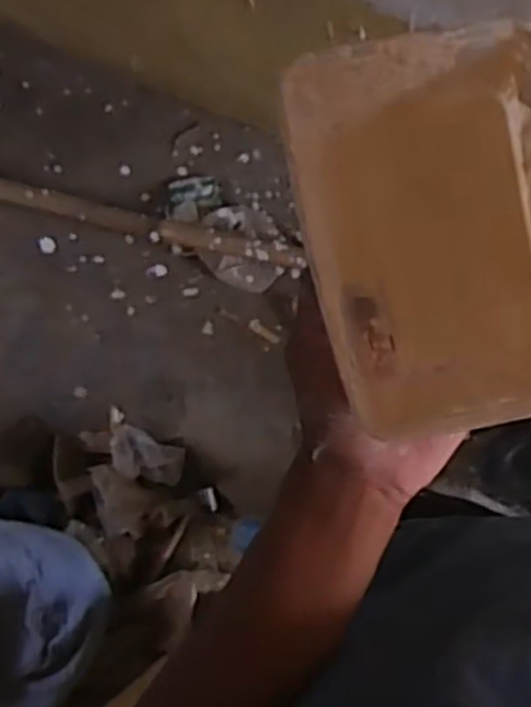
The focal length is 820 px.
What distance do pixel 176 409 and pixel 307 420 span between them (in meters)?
0.998

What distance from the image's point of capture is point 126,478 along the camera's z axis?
4.469 ft

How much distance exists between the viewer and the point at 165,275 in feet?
4.646

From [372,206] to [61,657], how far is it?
101.0 cm

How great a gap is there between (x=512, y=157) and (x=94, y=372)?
1.146 metres

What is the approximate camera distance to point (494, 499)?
4.160 ft

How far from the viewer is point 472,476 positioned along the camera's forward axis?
1.263 m

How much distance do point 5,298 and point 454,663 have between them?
1.244 meters

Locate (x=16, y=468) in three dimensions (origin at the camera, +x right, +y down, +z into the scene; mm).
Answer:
(-386, 189, 1367)

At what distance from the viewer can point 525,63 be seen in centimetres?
37.8

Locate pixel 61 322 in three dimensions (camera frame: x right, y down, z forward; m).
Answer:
(-0.331, -0.043, 1.466)

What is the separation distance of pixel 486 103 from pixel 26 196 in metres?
1.129

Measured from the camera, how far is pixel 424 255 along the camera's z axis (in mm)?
407

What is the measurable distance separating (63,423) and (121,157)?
0.439 metres

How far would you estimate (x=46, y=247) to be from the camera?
1.452 m

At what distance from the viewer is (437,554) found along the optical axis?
481 millimetres

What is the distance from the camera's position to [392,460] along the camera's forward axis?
40.1 cm

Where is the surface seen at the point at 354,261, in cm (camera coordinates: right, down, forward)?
(4.6, -4.4, 41.9)
